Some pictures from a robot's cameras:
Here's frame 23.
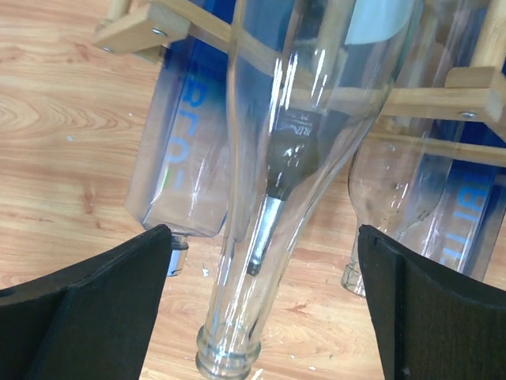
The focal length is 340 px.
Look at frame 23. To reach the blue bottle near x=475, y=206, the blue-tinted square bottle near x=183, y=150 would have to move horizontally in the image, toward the right.
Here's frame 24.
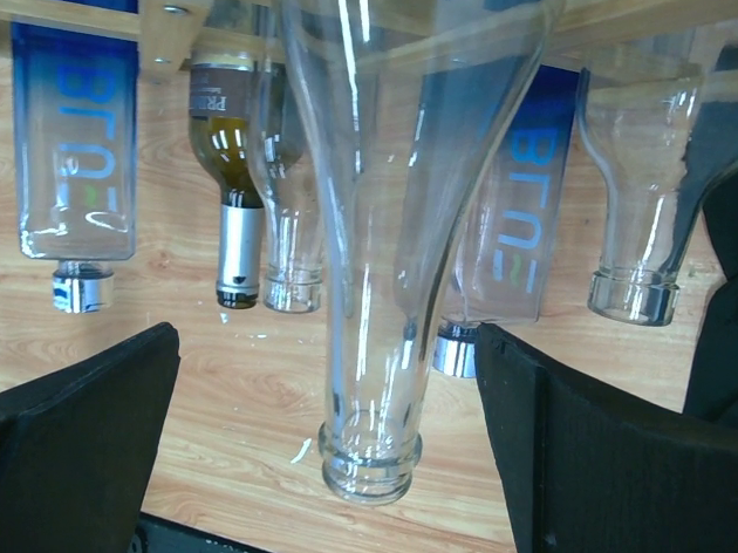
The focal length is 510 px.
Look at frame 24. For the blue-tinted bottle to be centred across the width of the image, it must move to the right.
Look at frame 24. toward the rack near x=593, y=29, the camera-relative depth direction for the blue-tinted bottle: closer
